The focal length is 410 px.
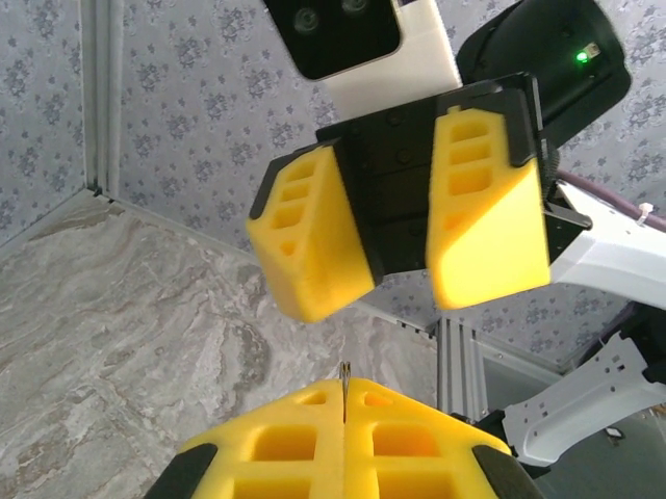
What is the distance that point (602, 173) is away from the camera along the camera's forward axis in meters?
0.615

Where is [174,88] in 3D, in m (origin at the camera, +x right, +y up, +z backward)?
(-0.267, 0.263, -0.661)

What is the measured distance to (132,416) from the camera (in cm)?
50.1

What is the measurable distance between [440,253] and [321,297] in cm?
3.8

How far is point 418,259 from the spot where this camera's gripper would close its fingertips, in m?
0.092

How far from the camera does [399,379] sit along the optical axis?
2.266ft

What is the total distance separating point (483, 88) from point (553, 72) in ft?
0.285

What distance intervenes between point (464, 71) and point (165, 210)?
0.734 m

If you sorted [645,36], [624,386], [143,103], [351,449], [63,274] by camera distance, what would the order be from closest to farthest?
[351,449] < [624,386] < [645,36] < [63,274] < [143,103]

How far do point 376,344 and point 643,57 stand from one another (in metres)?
0.567

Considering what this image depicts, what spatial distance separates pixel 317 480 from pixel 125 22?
29.20 inches

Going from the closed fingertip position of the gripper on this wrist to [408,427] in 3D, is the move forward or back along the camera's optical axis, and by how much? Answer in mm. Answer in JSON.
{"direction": "back", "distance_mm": 22}

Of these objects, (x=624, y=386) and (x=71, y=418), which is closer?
(x=624, y=386)

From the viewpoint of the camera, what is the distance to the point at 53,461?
44.1cm

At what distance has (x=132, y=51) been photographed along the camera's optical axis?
25.03 inches

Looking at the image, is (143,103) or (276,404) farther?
(143,103)

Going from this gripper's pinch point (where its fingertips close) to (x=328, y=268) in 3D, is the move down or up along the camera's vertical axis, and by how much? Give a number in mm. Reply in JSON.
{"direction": "up", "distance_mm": 30}

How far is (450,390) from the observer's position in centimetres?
71.5

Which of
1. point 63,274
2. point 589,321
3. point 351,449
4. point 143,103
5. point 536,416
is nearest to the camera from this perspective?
point 351,449

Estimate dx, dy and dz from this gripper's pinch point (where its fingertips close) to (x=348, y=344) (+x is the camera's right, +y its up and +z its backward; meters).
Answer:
(0.016, -0.128, -0.612)

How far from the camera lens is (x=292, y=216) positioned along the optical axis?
0.126m

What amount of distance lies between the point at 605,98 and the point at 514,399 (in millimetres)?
689

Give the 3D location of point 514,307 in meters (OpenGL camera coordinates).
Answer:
(0.346, -0.112, -0.798)

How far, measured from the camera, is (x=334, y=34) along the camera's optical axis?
0.142 metres

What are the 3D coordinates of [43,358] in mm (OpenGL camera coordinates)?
(-373, -137, -510)

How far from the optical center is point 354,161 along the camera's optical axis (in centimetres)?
16.4

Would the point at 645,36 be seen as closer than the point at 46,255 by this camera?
Yes
